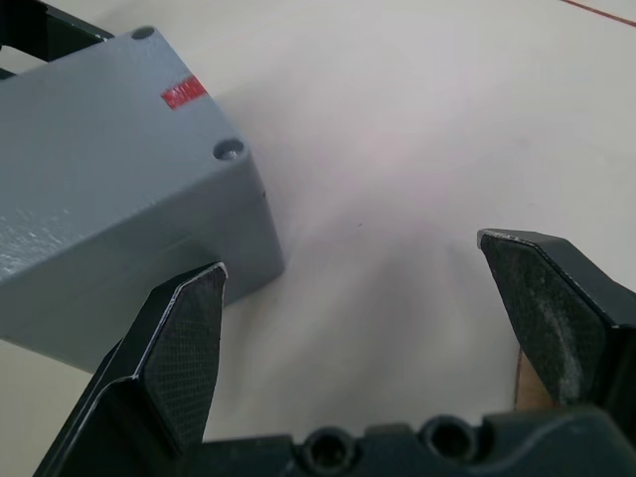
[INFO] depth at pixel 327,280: 125 mm
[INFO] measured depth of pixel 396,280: 124 mm
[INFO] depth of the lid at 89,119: 94 mm
